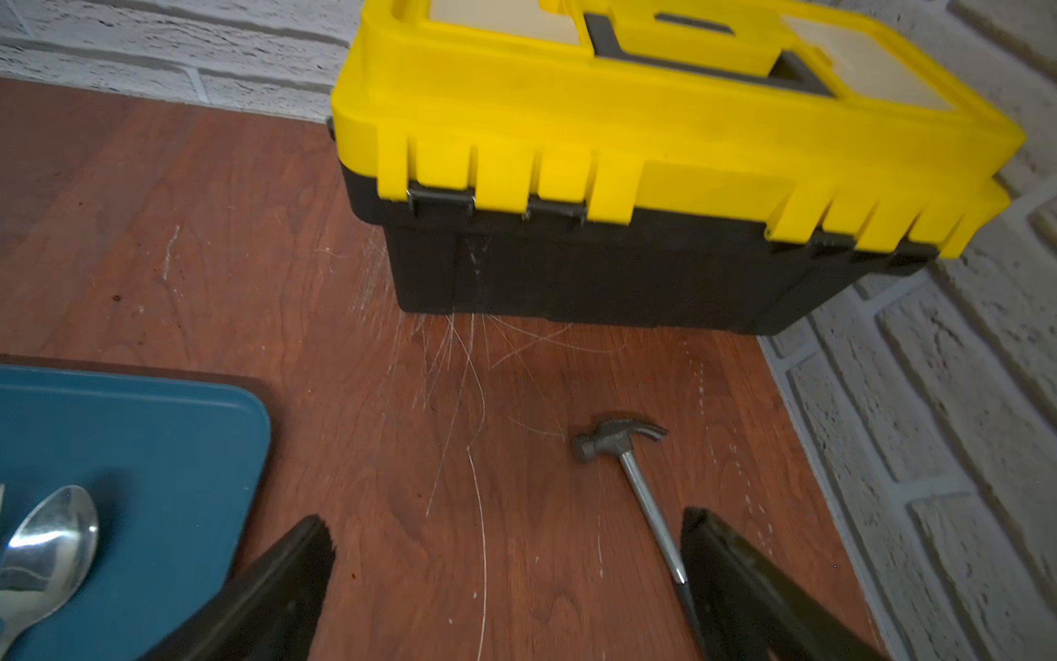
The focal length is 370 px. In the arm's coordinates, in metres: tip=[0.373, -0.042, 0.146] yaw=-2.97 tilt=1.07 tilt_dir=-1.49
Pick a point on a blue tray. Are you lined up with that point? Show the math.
Blue tray: at (163, 446)
Where the gripper would land if lowered vertically: (473, 568)
Offset right in the picture ≈ -0.180 m
Offset up in the picture ≈ 0.052 m
Picture right, in the arm's axes = (cos(yaw), sin(yaw)) = (cos(-2.97), sin(-2.97)) = (-0.985, -0.171)
Picture up, in the arm's axes = (-sin(yaw), cos(yaw)) = (0.171, -0.985)
Move = offset right × picture right + offset up × picture up = -0.180 × (-0.985, -0.171) + 0.052 × (0.171, -0.985) = (0.186, -0.020) m
Target = tip + move = (0.373, -0.042) + (0.186, -0.020) = (0.559, -0.062) m
Distance to move = √(0.186² + (-0.020)²) = 0.187 m
Lined up (within 0.02 m)? 0.187 ≥ 0.02, so no
